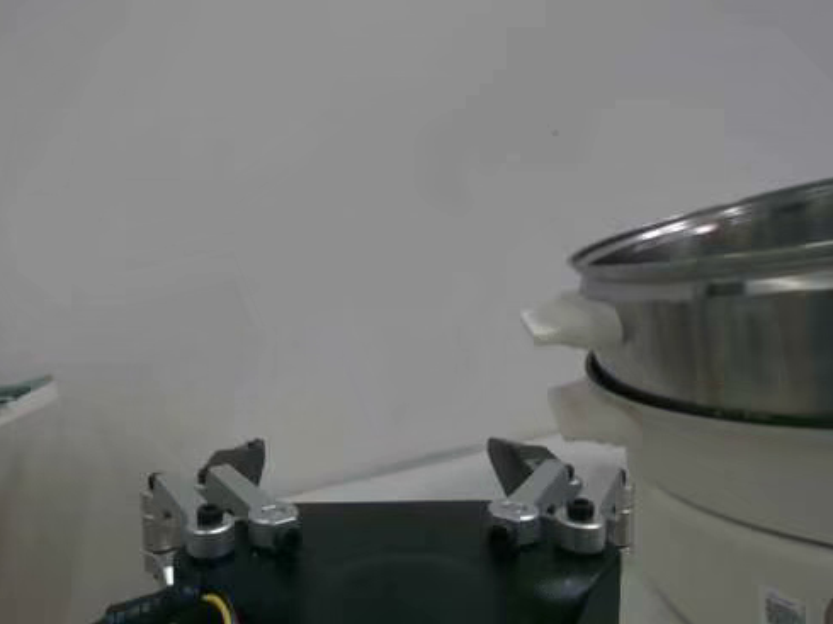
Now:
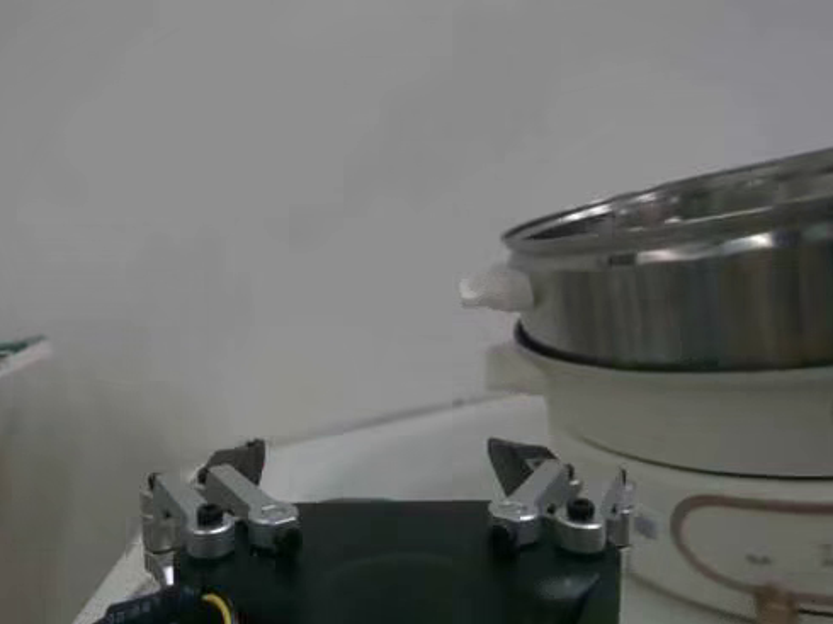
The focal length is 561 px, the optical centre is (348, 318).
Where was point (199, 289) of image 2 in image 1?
[215, 322]
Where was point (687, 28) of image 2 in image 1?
[739, 30]
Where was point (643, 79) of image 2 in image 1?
[692, 86]
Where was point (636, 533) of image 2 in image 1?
[767, 621]
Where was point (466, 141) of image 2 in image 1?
[501, 158]
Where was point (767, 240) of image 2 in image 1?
out of view
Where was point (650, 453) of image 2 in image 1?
[786, 524]
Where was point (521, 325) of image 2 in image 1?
[595, 362]
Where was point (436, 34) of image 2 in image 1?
[466, 45]
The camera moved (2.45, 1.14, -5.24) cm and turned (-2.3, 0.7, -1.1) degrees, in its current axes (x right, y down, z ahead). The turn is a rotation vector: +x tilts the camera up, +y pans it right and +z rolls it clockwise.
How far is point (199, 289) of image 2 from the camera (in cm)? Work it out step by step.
Match in image 1: (215, 322)
Lens distortion: small
With the camera's turn undone = (215, 322) rotated by (2.3, -0.7, 1.1) degrees = (208, 297)
Disparity in x = 208 - 199 = 9 px, too small to triangulate
Depth ≈ 71.5 cm
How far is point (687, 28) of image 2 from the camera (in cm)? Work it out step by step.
Match in image 1: (739, 30)
Lens distortion: small
With the camera's turn undone = (739, 30) rotated by (2.3, -0.7, 1.1) degrees = (743, 11)
Disparity in x = 743 - 687 = 56 px
Pixels from centre = 743 - 348 = 395 px
Depth = (focal length * move right - pixels from centre * move ahead) / disparity = (561 * 2.45 - 395 * (-5.24)) / 56 = (1374.45 - (-2069.8)) / 56 = 3444.25 / 56 = 61.5 cm
